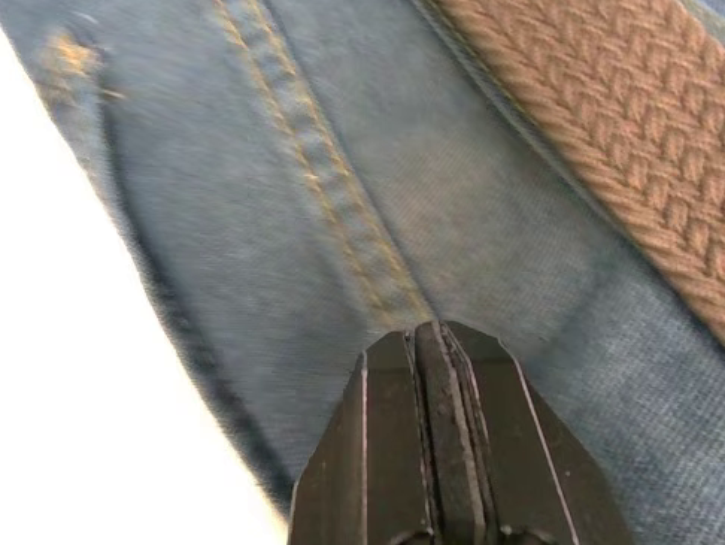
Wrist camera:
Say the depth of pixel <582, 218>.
Around 10.7 cm.
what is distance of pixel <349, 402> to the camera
Around 7.0 cm.
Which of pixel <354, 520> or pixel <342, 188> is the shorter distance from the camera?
Pixel <354, 520>.
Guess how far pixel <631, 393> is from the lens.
Around 9.1 cm.
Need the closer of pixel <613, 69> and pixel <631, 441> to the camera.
Pixel <631, 441>.
